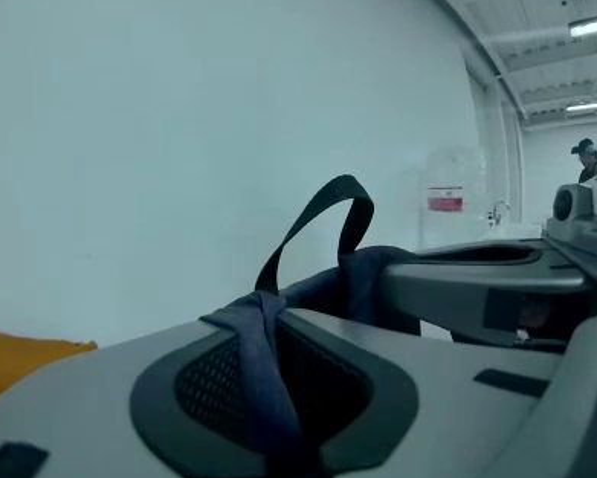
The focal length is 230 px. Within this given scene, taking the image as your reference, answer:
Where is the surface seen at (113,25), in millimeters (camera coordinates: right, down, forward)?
(-449, -527, 309)

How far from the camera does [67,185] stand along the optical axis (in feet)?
1.13

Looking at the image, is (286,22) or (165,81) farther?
(286,22)

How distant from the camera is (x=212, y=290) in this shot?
0.57m

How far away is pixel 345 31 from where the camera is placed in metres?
0.73

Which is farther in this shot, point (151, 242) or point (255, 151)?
point (255, 151)

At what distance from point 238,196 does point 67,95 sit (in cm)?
49.9

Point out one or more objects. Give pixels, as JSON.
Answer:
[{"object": "person", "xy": [588, 159]}]

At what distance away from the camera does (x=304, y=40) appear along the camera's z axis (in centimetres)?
62.8

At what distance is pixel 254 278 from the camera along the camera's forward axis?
637mm

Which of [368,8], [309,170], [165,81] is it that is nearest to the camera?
[165,81]

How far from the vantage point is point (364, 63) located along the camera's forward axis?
797 millimetres

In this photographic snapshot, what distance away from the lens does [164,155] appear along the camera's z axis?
45.8 cm

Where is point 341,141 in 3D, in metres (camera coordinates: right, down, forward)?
(0.157, -0.335, 0.761)

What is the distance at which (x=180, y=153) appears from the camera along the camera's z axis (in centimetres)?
48.0

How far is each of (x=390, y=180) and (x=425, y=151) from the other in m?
0.36

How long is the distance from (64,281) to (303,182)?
684 millimetres

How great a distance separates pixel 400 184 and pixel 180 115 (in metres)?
0.91
